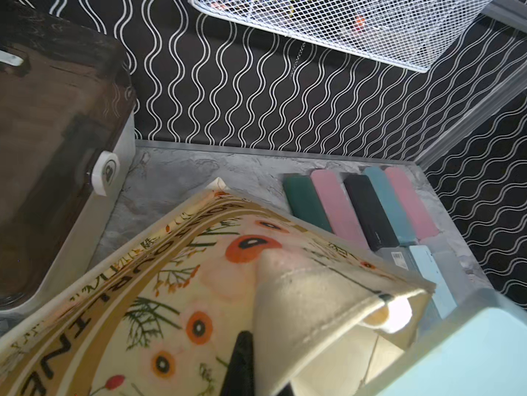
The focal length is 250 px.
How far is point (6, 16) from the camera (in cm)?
30.6
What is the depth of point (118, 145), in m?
0.373
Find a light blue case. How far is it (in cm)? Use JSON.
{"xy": [396, 214], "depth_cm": 65.7}
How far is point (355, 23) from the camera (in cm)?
32.1
